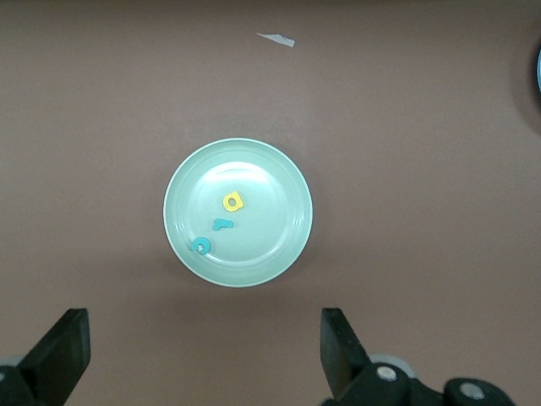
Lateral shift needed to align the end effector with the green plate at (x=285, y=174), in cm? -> 8.3 centimeters to the right.
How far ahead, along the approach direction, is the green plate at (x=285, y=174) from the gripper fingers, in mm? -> 371 millimeters.
